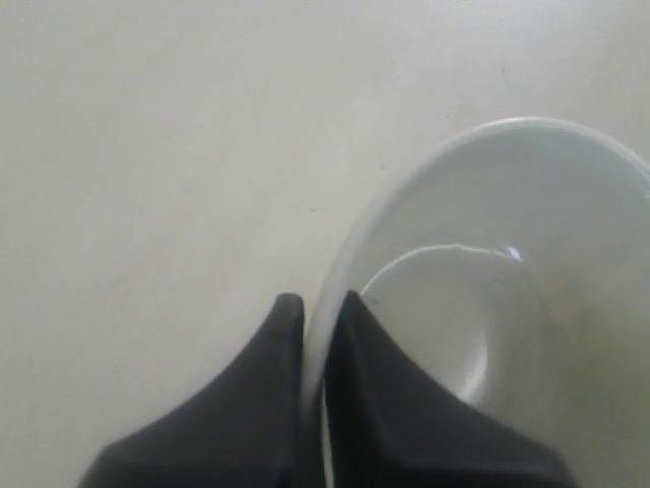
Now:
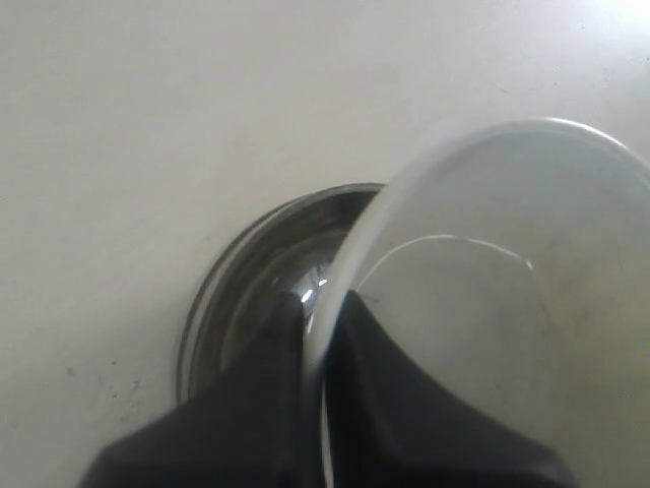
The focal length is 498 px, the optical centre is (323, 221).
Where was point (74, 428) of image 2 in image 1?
out of view
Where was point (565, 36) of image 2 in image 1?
[370, 97]
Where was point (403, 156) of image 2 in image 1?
[185, 361]
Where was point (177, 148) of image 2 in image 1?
out of view
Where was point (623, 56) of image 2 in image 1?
[461, 82]
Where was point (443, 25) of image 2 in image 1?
[195, 166]
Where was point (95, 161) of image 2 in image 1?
out of view
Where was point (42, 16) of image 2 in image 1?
out of view
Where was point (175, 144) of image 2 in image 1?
out of view
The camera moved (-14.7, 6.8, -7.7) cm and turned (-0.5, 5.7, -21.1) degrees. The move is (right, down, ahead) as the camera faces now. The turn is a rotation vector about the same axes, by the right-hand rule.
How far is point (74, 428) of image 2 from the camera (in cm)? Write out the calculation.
In image 1: out of view, so can't triangulate
Depth ≈ 21.3 cm
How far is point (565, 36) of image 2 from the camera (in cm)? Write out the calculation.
In image 1: (370, 97)
Lens distortion: small
Without the rotation = (370, 97) rotated by (0.5, -5.7, 21.1) degrees = (363, 110)
Shift in x = 363 - 565 = -202 px
Pixels from centre = 363 - 323 = 40 px
Depth = (focal length × move right - pixels from centre × move ahead) / shift = (498 × (-14.7) - 40 × (-7.7)) / (-202) = (-7320.6 - (-308)) / (-202) = -7012.6 / (-202) = 34.7 cm
